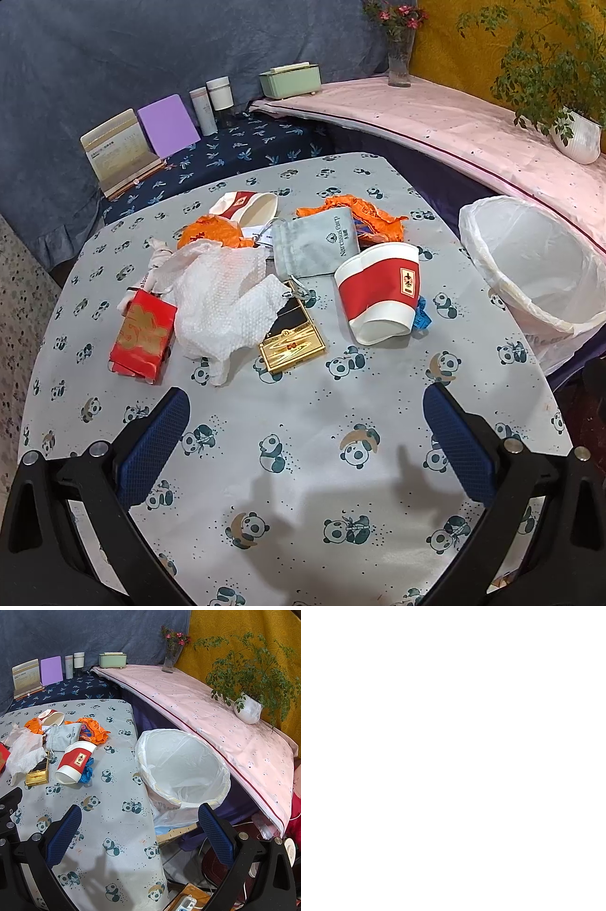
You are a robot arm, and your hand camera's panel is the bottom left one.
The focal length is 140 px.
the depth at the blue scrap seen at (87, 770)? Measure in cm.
27 cm
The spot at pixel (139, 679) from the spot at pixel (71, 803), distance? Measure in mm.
725 mm
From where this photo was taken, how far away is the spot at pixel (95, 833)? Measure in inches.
8 in
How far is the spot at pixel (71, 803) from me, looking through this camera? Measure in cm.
23 cm
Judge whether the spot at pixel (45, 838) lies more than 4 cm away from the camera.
yes
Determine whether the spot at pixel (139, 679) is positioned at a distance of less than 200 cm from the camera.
yes
